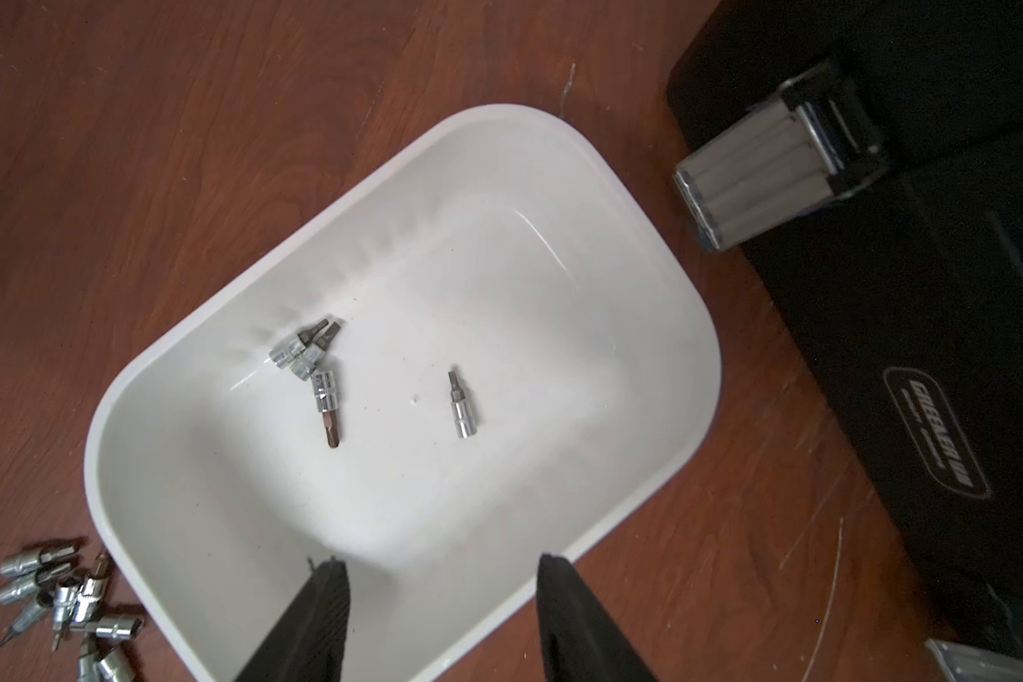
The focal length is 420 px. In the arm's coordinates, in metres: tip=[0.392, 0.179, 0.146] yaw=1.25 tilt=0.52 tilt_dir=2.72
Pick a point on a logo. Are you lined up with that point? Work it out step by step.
Logo: at (917, 394)
Where the gripper would land: (437, 460)
Gap right in the image ~ 0.203 m
Gap up in the image ~ 0.038 m
Image right, in the arm's axes = (cos(yaw), sin(yaw)) = (cos(1.25), sin(1.25)) = (0.315, 0.949)
Image up, in the arm's axes = (-sin(yaw), cos(yaw)) = (-0.949, 0.315)
Move = gap right * image right + gap up * image up = 0.203 * (0.315, 0.949) + 0.038 * (-0.949, 0.315) = (0.028, 0.205) m
New position = tip + move = (0.392, 0.179) + (0.028, 0.205) = (0.420, 0.384) m
Length of the move = sqrt(0.028**2 + 0.205**2) = 0.207 m
Lined up (within 0.02 m)? 0.207 >= 0.02, so no
